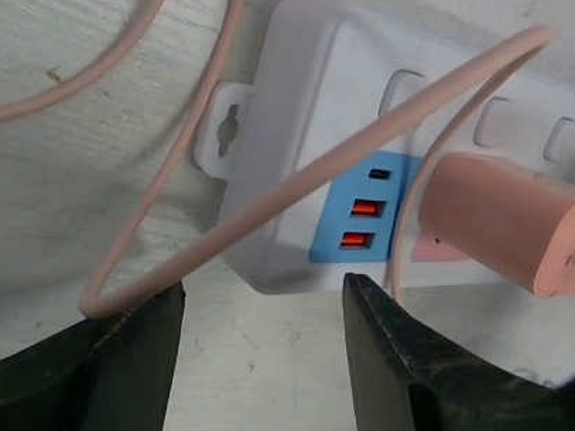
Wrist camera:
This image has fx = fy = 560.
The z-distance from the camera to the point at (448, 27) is 19 centimeters.
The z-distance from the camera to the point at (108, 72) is 13 centimeters.
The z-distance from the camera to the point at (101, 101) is 14 centimeters.
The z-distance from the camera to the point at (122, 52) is 13 centimeters.
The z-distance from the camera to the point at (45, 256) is 14 centimeters.
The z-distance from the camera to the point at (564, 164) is 21 centimeters.
